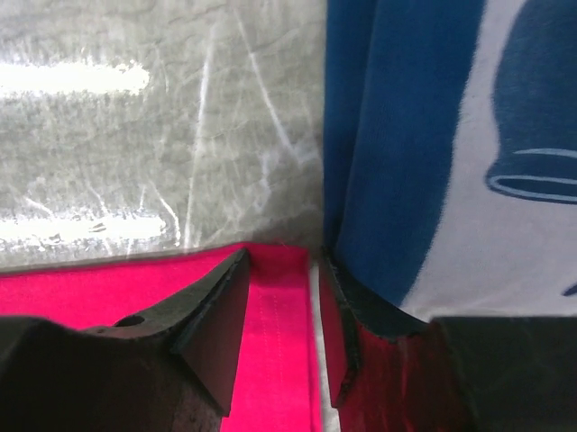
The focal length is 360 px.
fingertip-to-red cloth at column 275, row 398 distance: 0.087 meters
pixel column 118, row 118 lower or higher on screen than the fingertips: higher
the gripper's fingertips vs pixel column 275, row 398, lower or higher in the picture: higher
